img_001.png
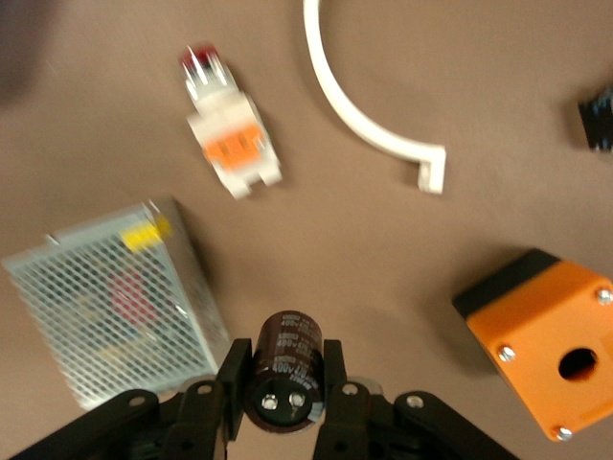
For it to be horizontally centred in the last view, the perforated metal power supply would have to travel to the right.
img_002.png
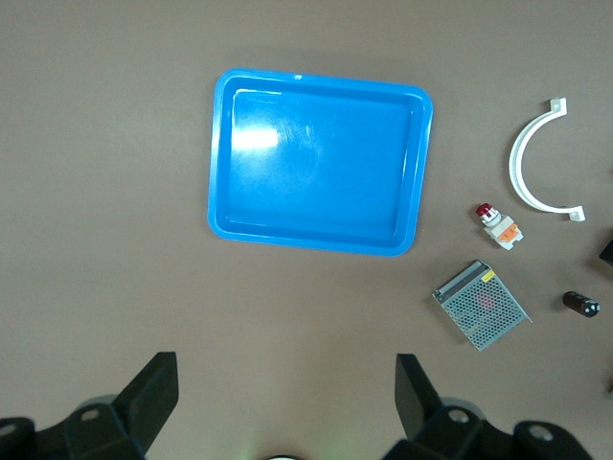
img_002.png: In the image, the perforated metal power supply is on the right.
